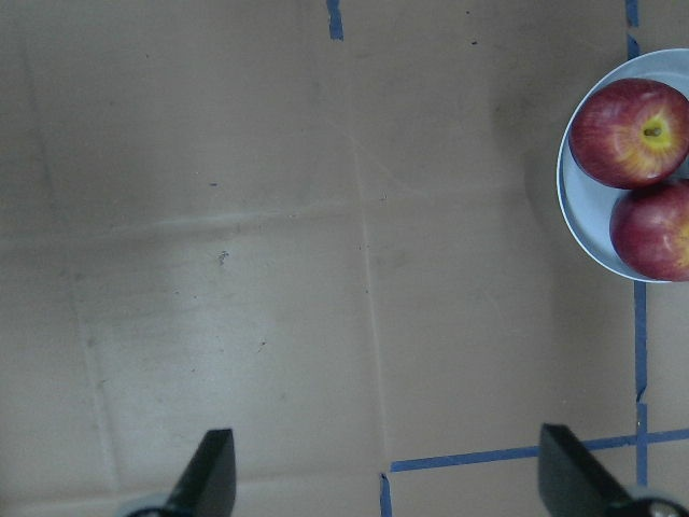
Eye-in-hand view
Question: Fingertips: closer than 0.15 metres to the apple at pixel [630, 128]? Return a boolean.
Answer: false

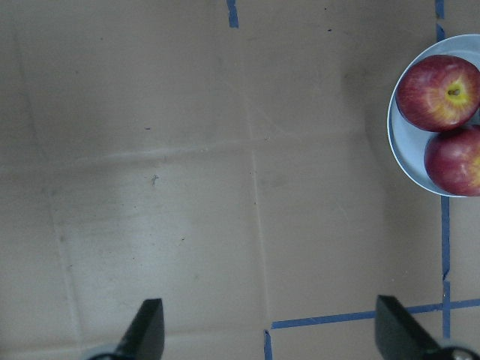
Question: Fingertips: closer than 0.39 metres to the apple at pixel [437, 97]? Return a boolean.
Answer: true

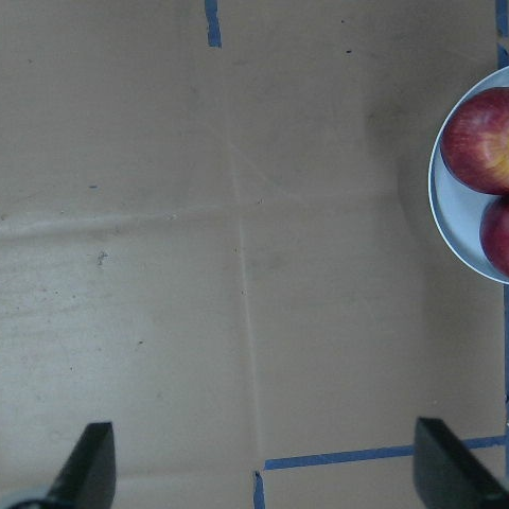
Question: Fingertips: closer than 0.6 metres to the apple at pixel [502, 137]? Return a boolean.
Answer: true

